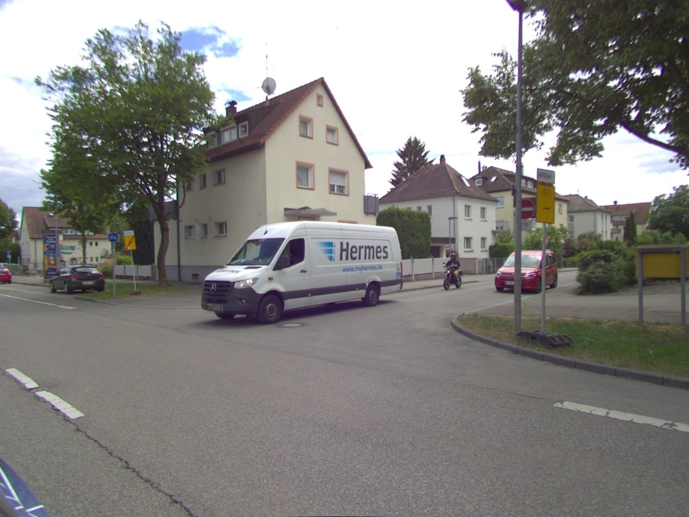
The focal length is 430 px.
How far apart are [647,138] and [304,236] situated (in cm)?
771

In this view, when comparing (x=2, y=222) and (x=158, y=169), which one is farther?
(x=2, y=222)

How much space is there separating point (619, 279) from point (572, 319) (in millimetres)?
8109

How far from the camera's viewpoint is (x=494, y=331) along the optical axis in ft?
26.5

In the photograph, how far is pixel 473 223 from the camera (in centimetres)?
3857

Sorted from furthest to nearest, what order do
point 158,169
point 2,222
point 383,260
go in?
point 2,222 → point 158,169 → point 383,260

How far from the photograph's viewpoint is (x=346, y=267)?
41.6 ft

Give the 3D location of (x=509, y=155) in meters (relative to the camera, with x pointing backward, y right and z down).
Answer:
(-9.36, 3.59, -2.17)

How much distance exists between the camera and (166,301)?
16.6m

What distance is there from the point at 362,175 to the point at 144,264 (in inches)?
698

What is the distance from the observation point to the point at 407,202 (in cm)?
3936

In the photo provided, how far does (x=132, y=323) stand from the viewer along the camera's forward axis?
10.9m

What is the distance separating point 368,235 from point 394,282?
6.59ft

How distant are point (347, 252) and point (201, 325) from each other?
4.61 metres

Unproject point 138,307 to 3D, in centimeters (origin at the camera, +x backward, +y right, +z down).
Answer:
(-1510, -729, 167)

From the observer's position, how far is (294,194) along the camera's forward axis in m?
22.6

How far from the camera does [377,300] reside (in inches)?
548

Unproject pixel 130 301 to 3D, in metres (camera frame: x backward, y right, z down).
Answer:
(-17.43, -8.72, 1.69)

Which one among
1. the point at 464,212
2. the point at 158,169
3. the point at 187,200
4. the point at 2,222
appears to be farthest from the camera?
the point at 2,222

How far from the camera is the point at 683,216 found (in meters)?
54.8

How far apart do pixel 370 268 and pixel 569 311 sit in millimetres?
5667

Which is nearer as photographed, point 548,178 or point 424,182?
point 548,178

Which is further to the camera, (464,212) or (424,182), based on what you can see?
(424,182)
